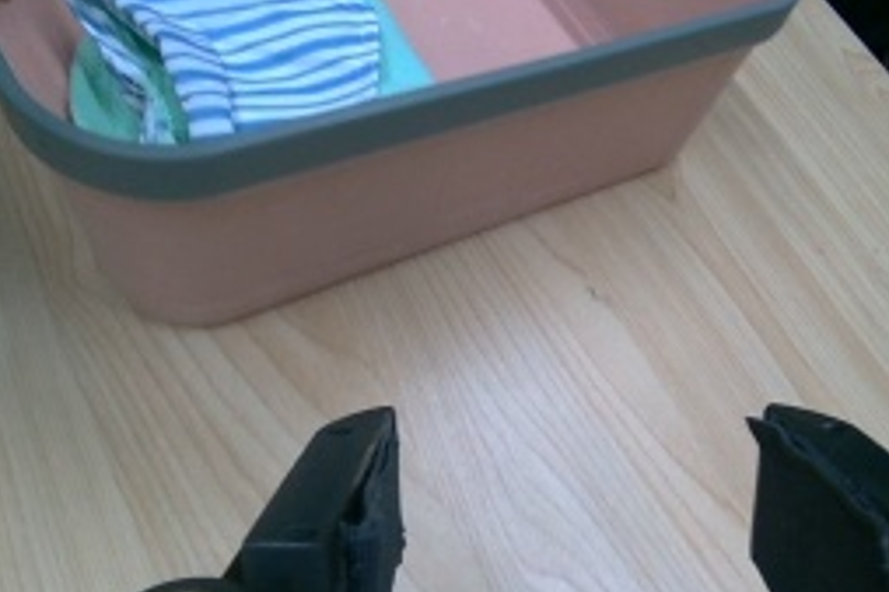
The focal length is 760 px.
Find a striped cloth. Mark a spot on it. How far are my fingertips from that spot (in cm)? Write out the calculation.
Where the fingertips would meet: pixel (572, 468), depth: about 11.2 cm
Striped cloth: pixel (264, 50), depth: about 27.6 cm
Forward = object depth - fingertip depth = 27.6 - 11.2 = 16.4 cm
Right of the fingertips: about -9.9 cm
Down from the fingertips: about -14.0 cm
Total distance = sqrt(forward^2 + right^2 + down^2) = sqrt(16.4^2 + (-9.9)^2 + (-14.0)^2) = 23.7 cm
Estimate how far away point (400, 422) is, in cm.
25.5
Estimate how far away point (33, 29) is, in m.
0.282
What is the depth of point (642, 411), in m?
0.281
